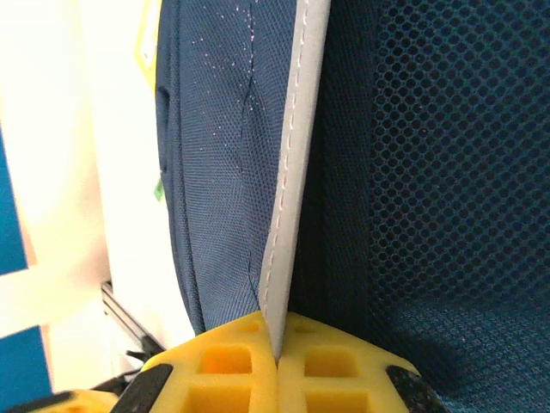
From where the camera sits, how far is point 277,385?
0.057 meters

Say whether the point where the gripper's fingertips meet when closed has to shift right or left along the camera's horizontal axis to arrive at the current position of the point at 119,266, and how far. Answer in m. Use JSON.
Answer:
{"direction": "left", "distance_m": 0.294}

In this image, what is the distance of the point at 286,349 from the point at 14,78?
27.64 inches

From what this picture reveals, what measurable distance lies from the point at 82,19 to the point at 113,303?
1.759 ft

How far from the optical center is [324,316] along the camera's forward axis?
0.091 metres

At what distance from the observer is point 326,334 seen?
75 millimetres

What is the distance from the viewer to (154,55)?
1.245 ft

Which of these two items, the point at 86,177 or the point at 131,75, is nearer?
the point at 131,75

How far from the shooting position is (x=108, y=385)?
18.72 inches

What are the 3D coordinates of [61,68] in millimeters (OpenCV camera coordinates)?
(-383, -248, 605)

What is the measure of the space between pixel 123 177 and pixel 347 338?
1.788 ft

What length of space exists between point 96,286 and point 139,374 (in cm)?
77.6

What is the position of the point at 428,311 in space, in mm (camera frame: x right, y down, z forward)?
(37, 25, 80)

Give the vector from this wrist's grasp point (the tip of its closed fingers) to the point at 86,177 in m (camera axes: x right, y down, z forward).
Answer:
(-0.374, -0.089, 0.576)

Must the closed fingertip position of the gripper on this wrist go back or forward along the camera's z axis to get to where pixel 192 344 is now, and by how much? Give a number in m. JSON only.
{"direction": "back", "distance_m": 0.023}

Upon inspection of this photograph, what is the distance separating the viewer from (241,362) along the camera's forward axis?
2.78 inches

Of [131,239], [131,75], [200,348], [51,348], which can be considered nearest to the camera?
[200,348]

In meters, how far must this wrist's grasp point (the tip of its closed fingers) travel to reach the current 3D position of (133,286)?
0.582

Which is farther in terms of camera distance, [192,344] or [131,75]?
[131,75]

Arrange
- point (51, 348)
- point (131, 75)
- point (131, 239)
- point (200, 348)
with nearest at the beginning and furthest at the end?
1. point (200, 348)
2. point (131, 75)
3. point (131, 239)
4. point (51, 348)

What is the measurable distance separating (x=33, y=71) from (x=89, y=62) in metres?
0.108

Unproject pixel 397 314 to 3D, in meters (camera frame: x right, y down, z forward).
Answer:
(0.031, 0.027, 0.083)

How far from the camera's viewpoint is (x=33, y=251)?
2.071 ft

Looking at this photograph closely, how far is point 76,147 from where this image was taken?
2.122 feet

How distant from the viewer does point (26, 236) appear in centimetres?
61.9

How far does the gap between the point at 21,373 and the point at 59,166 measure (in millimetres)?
422
